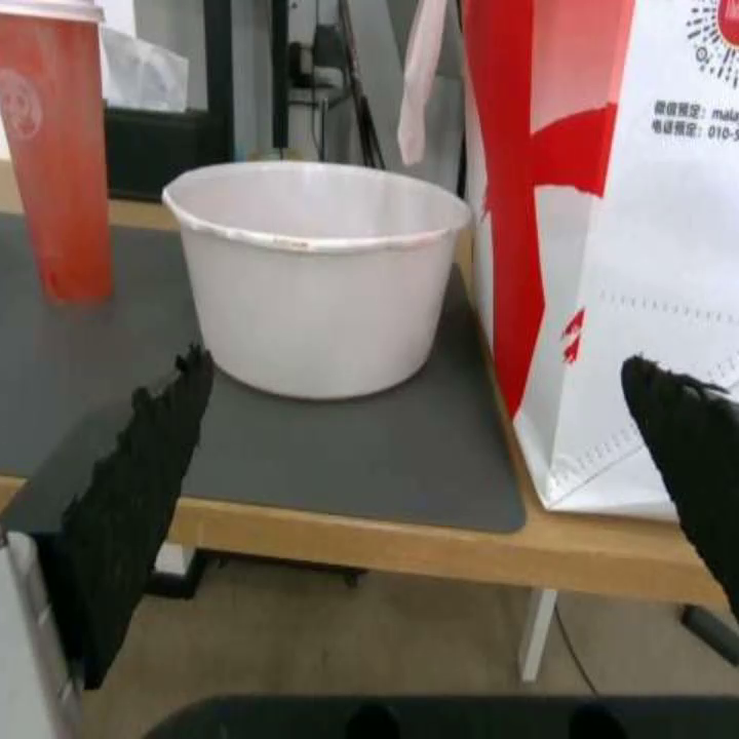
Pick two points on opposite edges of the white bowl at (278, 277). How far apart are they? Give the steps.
Real size ≈ 17.9 cm
Endpoints: (189, 272), (444, 289)
Apparent size = √((444 − 189)² + (289 − 272)²) = 256 px
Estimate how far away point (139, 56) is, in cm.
70.3
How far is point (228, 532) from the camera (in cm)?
28.3
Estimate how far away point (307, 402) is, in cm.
35.9
